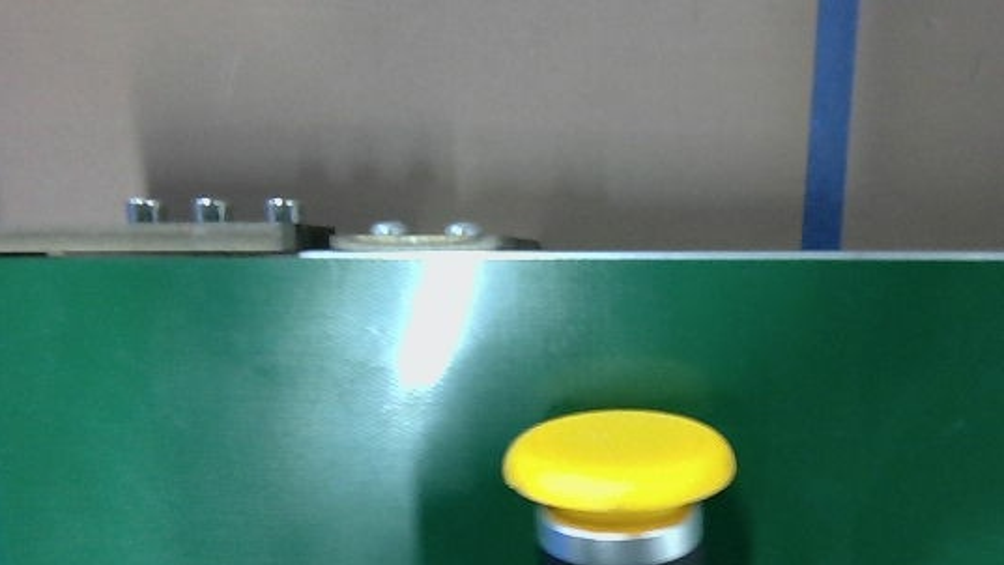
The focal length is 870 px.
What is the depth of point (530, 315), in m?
0.17
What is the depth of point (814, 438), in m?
0.17
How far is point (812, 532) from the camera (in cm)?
17.1
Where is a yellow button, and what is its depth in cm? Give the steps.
Pixel: (606, 468)
Edge pixels: (503, 470), (733, 470)
Span in the image = 733 - 503 = 230 px
Real span: about 4.1 cm
Depth = focal length * real span / span in the image = 870 * 4.1 / 230 = 15.5 cm
